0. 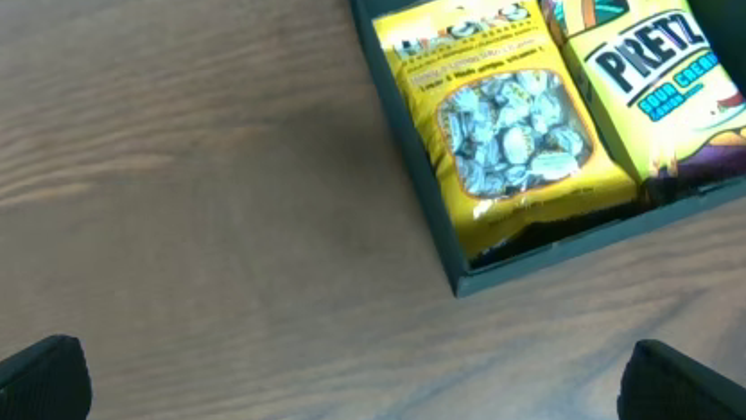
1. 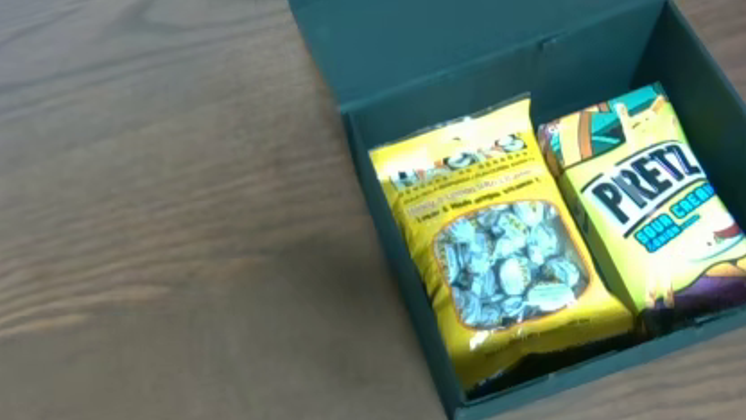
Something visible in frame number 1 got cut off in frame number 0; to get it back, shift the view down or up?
up

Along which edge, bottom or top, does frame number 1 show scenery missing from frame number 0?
top

